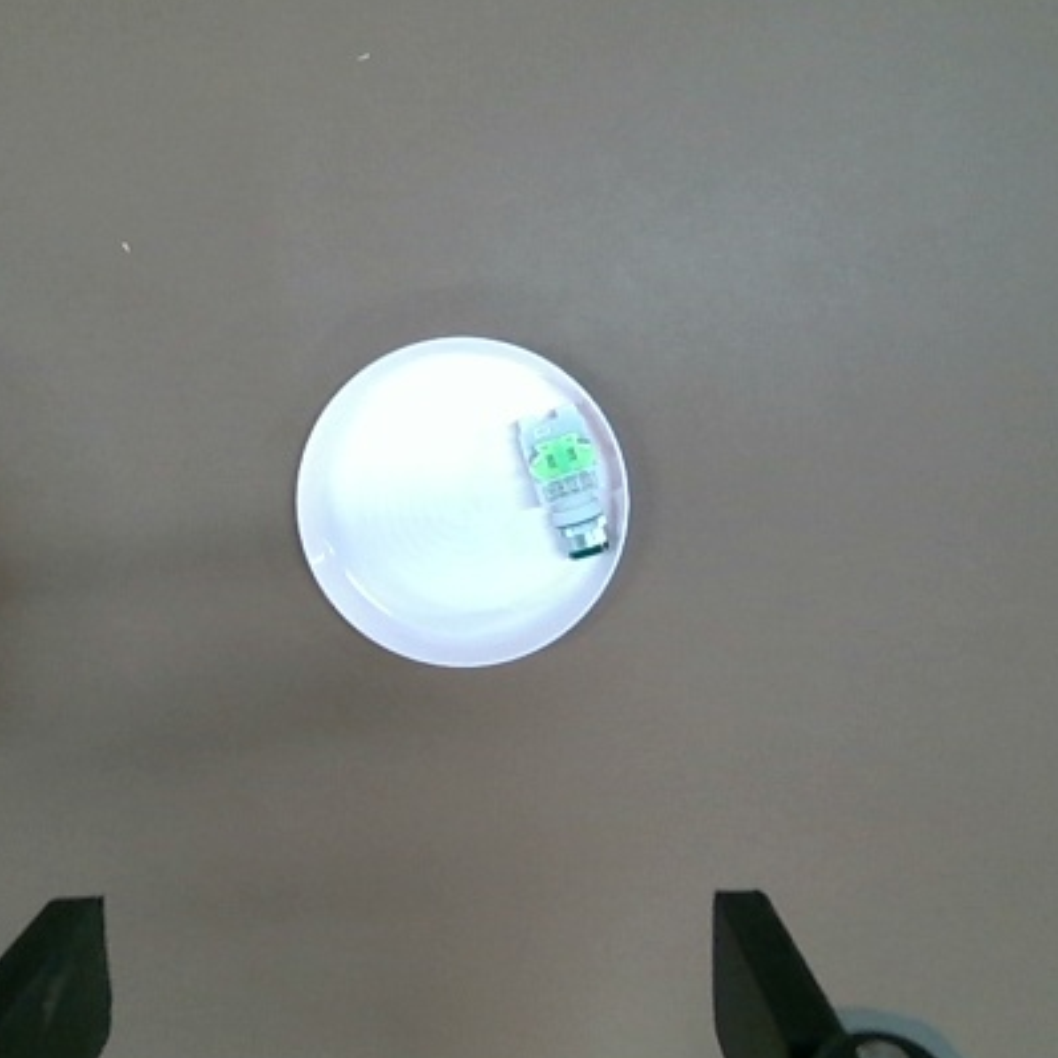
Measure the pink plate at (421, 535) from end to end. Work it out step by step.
Real span ≈ 18.5 cm
Edges: (296, 503), (628, 503)
Apparent span = 628 − 296 = 332 px
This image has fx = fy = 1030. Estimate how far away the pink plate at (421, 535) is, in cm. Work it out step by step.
Depth = focal length × real span / apparent span = 1030 × 18.5 / 332 = 57.4 cm
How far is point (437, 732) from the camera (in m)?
0.61
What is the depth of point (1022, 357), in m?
0.57
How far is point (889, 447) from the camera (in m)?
0.58
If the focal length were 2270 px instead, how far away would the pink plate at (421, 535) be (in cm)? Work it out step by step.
Depth = focal length × real span / apparent span = 2270 × 18.5 / 332 = 126.5 cm
